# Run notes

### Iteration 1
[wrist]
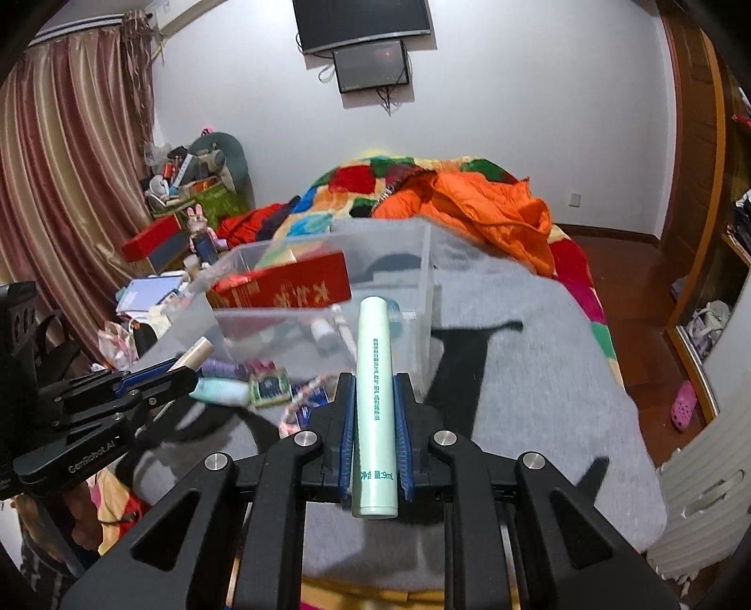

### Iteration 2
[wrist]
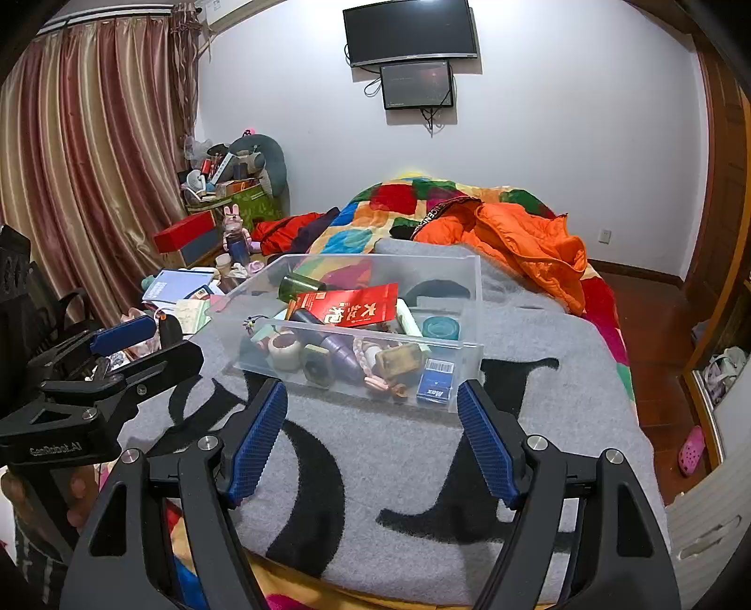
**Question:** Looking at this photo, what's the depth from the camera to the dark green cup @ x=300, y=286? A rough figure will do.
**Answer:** Its depth is about 36cm.

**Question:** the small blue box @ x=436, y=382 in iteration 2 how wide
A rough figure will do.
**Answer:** Close to 2cm.

